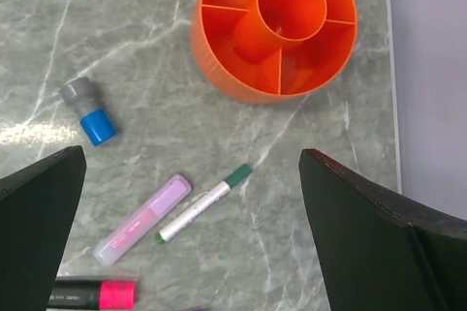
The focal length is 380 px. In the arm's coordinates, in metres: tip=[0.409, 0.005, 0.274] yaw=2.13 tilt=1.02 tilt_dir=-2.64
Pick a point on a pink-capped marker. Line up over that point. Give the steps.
Pink-capped marker: at (94, 294)
Where the gripper would land: (178, 161)
Gap right in the picture ≈ -0.081 m
Gap up in the picture ≈ -0.130 m
Picture right, in the arm's axes = (cos(yaw), sin(yaw)) = (cos(2.13), sin(2.13)) = (-0.531, 0.848)
Picture up, in the arm's axes = (-sin(yaw), cos(yaw)) = (-0.848, -0.531)
Move = gap right * picture right + gap up * picture up = -0.081 * (-0.531, 0.848) + (-0.130) * (-0.848, -0.531) = (0.153, 0.000) m
New position = tip + move = (0.409, 0.005) + (0.153, 0.000) = (0.562, 0.005) m
Distance to move = sqrt(0.153^2 + 0.000^2) = 0.153 m
Already lined up (within 0.02 m)? 0.153 >= 0.02, so no
